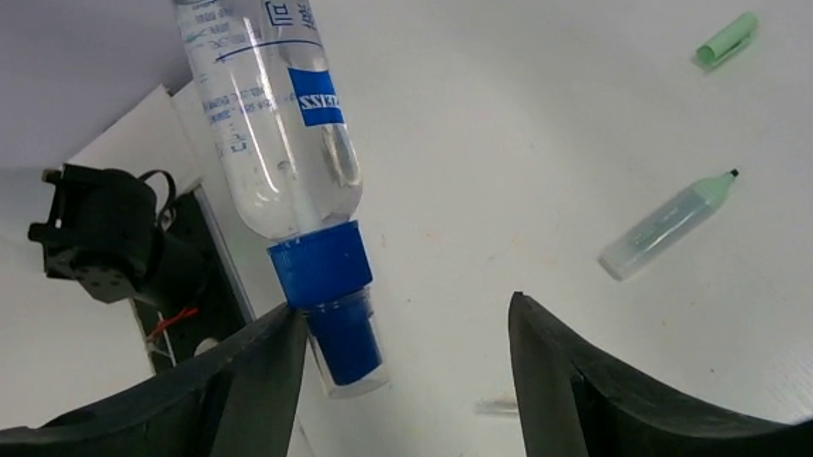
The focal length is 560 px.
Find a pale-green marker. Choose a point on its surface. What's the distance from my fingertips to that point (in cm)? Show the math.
Where the fingertips would meet: pixel (406, 310), depth: about 14.9 cm
Pale-green marker: pixel (664, 227), depth: about 36.6 cm
Forward = object depth - fingertip depth = 36.6 - 14.9 = 21.7 cm
Right of the fingertips: about 16.2 cm
Down from the fingertips: about -2.6 cm
Distance = sqrt(forward^2 + right^2 + down^2) = sqrt(21.7^2 + 16.2^2 + (-2.6)^2) = 27.2 cm
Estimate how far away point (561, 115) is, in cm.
44.2
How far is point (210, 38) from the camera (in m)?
0.127
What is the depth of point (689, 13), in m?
0.434
